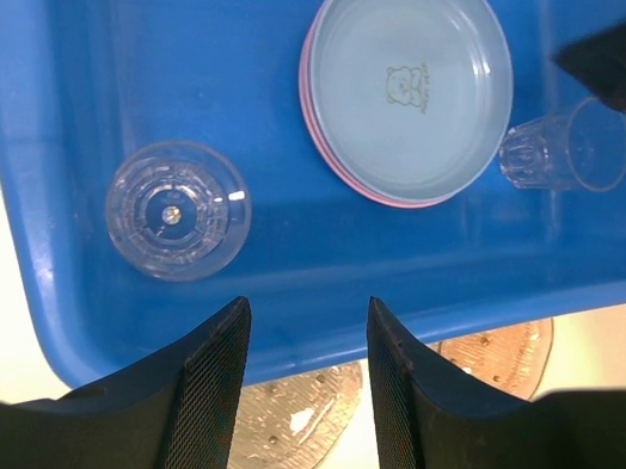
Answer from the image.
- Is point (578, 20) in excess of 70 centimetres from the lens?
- no
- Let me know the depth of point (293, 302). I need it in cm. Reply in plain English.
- Approximately 38.1 centimetres.
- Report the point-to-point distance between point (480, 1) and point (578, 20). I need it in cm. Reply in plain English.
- ~14.2 centimetres
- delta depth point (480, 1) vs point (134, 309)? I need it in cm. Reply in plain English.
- I'd say 9.3 centimetres.
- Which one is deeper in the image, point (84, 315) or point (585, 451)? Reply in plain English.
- Point (84, 315), it's more distant.
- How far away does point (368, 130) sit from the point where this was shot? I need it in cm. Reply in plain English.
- About 39.8 centimetres from the camera.
